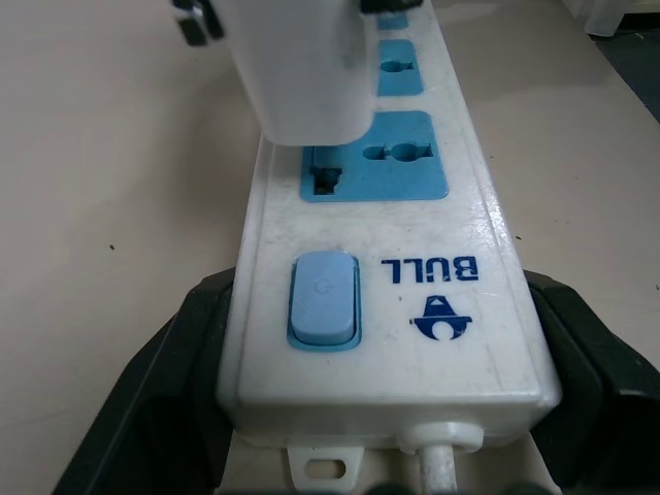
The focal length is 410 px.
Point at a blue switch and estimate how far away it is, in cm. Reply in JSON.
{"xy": [323, 299], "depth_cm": 7.1}
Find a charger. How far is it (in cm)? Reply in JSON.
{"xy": [300, 67], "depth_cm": 6.6}
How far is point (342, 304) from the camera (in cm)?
7.0
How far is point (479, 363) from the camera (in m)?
0.066
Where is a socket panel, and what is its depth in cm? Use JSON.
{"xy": [376, 169], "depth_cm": 9.3}
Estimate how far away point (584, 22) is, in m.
0.201
